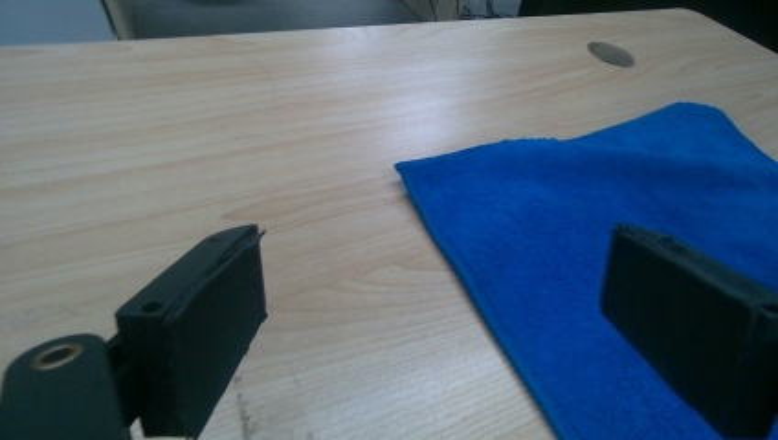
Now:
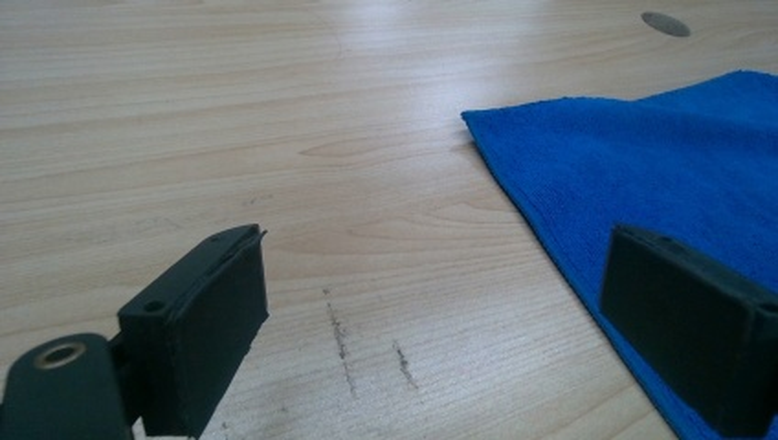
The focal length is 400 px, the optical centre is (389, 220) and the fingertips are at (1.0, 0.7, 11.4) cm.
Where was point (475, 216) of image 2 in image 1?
[406, 278]
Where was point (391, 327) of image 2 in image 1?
[306, 417]
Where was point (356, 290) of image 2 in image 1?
[271, 375]
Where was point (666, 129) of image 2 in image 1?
[608, 168]
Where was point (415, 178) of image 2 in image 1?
[345, 239]
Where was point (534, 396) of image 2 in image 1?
out of view
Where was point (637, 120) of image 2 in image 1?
[578, 160]
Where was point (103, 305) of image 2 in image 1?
out of view
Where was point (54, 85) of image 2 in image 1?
out of view
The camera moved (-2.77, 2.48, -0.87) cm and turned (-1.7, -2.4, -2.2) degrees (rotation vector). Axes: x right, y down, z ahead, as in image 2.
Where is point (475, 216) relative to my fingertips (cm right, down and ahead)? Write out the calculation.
In image 1: (406, 278)
Lens distortion: small
With the camera's turn undone = (406, 278) rotated by (1.7, 2.4, 2.2) degrees = (421, 267)
Parallax in x = 421 − 475 = -54 px
Pixels from centre = 421 − 389 = 32 px
Depth = (focal length × move right − pixels from centre × move ahead) ÷ parallax = (400 × (-2.77) − 32 × (-0.87)) ÷ (-54) = (-1108 − (-27.84)) ÷ (-54) = -1080.16 ÷ (-54) = 20.0 cm
Right of the camera = (x − centre x) × depth ÷ focal length = (475 − 389) × 20.0 ÷ 400 = 4.3 cm
Down from the camera = (y − centre y) × depth ÷ focal length = (216 − 220) × 20.0 ÷ 400 = -0.2 cm
From the fingertips = (right, down, depth) − fingertips = (4.3, -0.2, 20.0) − (1.0, 0.7, 11.4) = (3.3, -0.9, 8.6) cm
Would closing now pinch that exact spot? no
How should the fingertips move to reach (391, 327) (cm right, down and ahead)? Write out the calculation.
In image 1: (306, 417)
Lens distortion: small
With the camera's turn undone = (306, 417) rotated by (1.7, 2.4, 2.2) degrees = (317, 398)
Parallax in x = 317 − 391 = -74 px
Pixels from centre = 317 − 389 = -72 px
Depth = (focal length × move right − pixels from centre × move ahead) ÷ parallax = (400 × (-2.77) − (-72) × (-0.87)) ÷ (-74) = (-1108 − 62.64) ÷ (-74) = -1170.64 ÷ (-74) = 15.8 cm
Right of the camera = (x − centre x) × depth ÷ focal length = (391 − 389) × 15.8 ÷ 400 = 0.1 cm
Down from the camera = (y − centre y) × depth ÷ focal length = (327 − 220) × 15.8 ÷ 400 = 4.2 cm
From the fingertips = (right, down, depth) − fingertips = (0.1, 4.2, 15.8) − (1.0, 0.7, 11.4) = (-0.9, 3.5, 4.4) cm
Would closing now pinch that exact spot? no
